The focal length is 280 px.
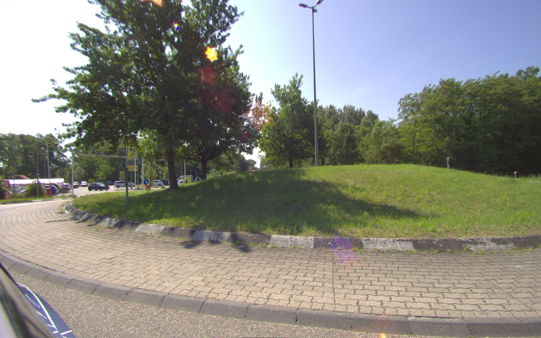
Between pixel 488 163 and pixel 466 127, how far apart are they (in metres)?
5.54

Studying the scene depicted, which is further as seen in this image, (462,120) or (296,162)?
(462,120)

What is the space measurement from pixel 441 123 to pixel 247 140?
3196 cm

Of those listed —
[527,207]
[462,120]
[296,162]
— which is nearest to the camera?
[527,207]

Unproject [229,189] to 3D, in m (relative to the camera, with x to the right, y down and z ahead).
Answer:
(-1.44, 0.82, 10.91)

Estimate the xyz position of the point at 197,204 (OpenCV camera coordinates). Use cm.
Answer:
(-232, 117, 940)

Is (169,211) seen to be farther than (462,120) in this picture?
No

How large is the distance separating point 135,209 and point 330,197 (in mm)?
5862

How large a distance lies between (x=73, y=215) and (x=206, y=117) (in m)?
5.10

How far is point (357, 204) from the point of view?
7.95m

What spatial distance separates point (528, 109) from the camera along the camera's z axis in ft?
122

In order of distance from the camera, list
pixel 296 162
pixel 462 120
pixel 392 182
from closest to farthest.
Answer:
pixel 392 182 → pixel 296 162 → pixel 462 120

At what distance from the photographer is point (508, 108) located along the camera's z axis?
3474 centimetres

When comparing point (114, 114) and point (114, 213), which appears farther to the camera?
point (114, 114)

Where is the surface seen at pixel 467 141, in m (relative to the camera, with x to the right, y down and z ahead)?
(28.42, -3.70, 39.82)

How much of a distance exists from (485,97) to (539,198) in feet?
124

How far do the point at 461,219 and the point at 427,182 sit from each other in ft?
14.1

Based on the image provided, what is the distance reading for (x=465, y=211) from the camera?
23.5 ft

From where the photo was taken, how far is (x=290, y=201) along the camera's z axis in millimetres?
8459

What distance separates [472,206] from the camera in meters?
7.56

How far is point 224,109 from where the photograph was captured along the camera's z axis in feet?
38.9

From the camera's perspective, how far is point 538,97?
1409 inches

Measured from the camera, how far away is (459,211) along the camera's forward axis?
23.6ft
